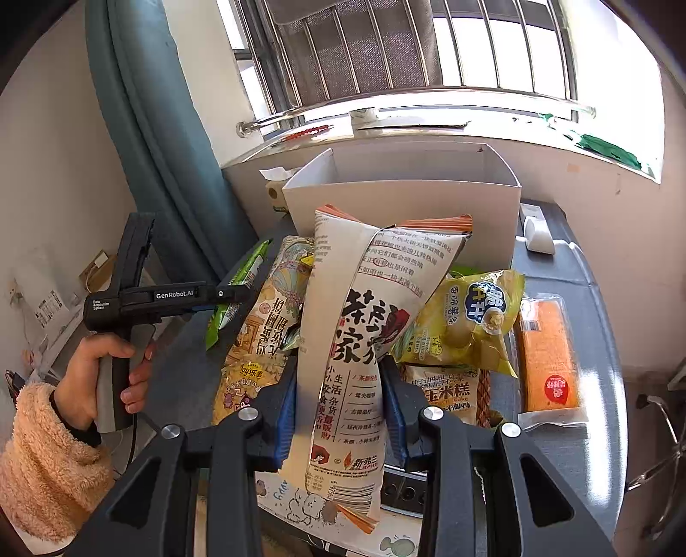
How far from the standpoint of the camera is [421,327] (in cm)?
21.9

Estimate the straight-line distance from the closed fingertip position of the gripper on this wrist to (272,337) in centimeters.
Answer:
13.2

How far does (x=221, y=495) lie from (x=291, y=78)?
3.888ft

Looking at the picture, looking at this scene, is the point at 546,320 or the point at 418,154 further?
the point at 418,154

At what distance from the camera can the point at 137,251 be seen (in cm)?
18.4

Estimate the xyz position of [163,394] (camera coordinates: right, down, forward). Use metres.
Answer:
(-0.221, 0.125, 0.265)

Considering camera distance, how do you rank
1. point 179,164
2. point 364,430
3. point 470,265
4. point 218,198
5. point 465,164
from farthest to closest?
point 218,198, point 179,164, point 465,164, point 470,265, point 364,430

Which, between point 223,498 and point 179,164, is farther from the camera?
point 179,164

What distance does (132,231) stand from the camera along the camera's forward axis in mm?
182

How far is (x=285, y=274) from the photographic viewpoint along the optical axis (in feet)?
0.876

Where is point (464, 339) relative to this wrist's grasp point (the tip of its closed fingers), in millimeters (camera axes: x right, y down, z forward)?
(96, -3, 55)

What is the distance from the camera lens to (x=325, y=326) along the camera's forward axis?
0.095 m

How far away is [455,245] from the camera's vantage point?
10.3 centimetres

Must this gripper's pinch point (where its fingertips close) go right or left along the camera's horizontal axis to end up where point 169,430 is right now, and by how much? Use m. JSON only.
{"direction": "left", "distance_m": 0.054}

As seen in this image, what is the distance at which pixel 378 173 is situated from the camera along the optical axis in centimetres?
44.6

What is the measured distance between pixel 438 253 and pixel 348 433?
0.256 feet

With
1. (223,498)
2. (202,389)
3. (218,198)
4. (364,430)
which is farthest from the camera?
(218,198)

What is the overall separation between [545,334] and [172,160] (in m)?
0.820

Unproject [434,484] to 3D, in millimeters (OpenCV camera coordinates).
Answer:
(23, 45, 48)

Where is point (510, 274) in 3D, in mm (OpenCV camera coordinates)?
(155, -19, 199)

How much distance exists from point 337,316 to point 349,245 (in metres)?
0.030

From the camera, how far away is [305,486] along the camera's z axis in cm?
9.4

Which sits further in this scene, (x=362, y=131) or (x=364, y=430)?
(x=362, y=131)

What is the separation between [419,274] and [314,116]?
1200mm

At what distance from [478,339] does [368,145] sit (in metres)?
0.392

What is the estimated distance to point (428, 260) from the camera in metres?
0.099

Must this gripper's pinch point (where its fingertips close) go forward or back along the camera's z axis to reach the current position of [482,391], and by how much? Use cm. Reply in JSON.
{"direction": "forward", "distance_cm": 5.2}
